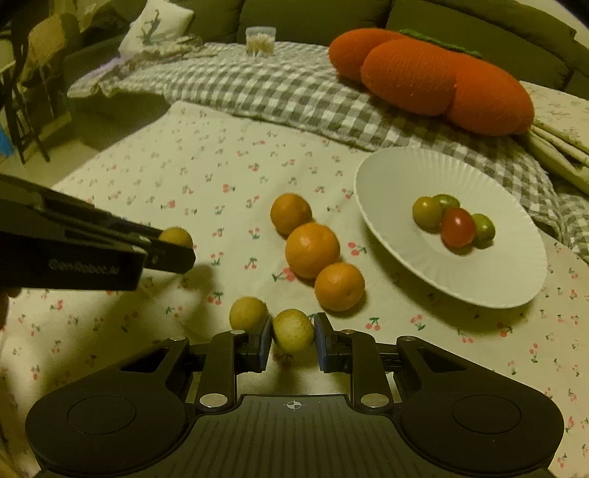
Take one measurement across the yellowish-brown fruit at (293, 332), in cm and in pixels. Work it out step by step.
True span ≈ 2.2 cm
Edges: (282, 311), (302, 350)
Apparent span = sqrt((302 - 282)^2 + (350 - 311)^2) = 44 px
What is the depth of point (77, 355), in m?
0.156
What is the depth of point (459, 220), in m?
0.220
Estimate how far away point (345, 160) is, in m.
0.325
